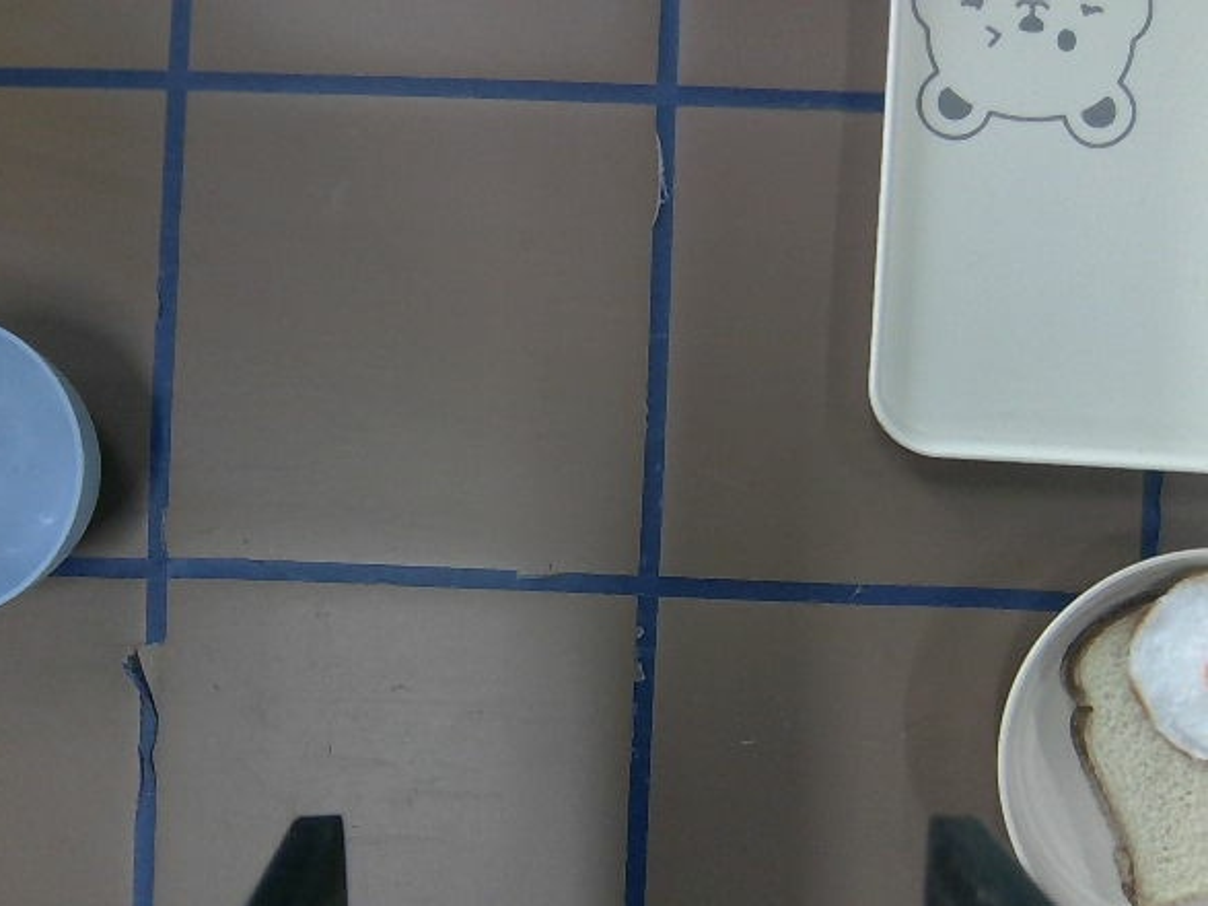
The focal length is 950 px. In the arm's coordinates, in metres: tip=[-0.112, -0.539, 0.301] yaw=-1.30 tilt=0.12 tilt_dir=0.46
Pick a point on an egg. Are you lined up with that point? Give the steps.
Egg: pixel (1169, 647)
Going straight down, the gripper lands at: (595, 619)
Error right in the image ≈ 0.263 m
Error up in the image ≈ -0.012 m
Image right, in the arm's axes = (cos(yaw), sin(yaw)) = (cos(-1.30), sin(-1.30)) = (0.267, -0.964)
Image up, in the arm's axes = (-sin(yaw), cos(yaw)) = (0.964, 0.267)
Move = error right × image right + error up × image up = 0.263 × (0.267, -0.964) + (-0.012) × (0.964, 0.267) = (0.059, -0.257) m
Target = tip + move = (-0.112, -0.539) + (0.059, -0.257) = (-0.053, -0.796) m
Distance to move = √(0.059² + (-0.257)²) = 0.264 m
Lined up (within 0.02 m)? 0.264 ≥ 0.02, so no
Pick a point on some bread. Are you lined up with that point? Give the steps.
Bread: pixel (1151, 783)
Going straight down, the gripper lands at: (595, 619)
Error right in the image ≈ 0.258 m
Error up in the image ≈ -0.077 m
Image right, in the arm's axes = (cos(yaw), sin(yaw)) = (cos(-1.30), sin(-1.30)) = (0.267, -0.964)
Image up, in the arm's axes = (-sin(yaw), cos(yaw)) = (0.964, 0.267)
Move = error right × image right + error up × image up = 0.258 × (0.267, -0.964) + (-0.077) × (0.964, 0.267) = (-0.005, -0.269) m
Target = tip + move = (-0.112, -0.539) + (-0.005, -0.269) = (-0.117, -0.808) m
Distance to move = √((-0.005)² + (-0.269)²) = 0.269 m
Lined up (within 0.02 m)? 0.269 ≥ 0.02, so no
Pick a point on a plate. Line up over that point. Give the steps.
Plate: pixel (1058, 832)
Going straight down, the gripper lands at: (595, 619)
Error right in the image ≈ 0.220 m
Error up in the image ≈ -0.102 m
Image right, in the arm's axes = (cos(yaw), sin(yaw)) = (cos(-1.30), sin(-1.30)) = (0.267, -0.964)
Image up, in the arm's axes = (-sin(yaw), cos(yaw)) = (0.964, 0.267)
Move = error right × image right + error up × image up = 0.220 × (0.267, -0.964) + (-0.102) × (0.964, 0.267) = (-0.040, -0.239) m
Target = tip + move = (-0.112, -0.539) + (-0.040, -0.239) = (-0.152, -0.778) m
Distance to move = √((-0.040)² + (-0.239)²) = 0.242 m
Lined up before moving (within 0.02 m)? 0.242 ≥ 0.02, so no
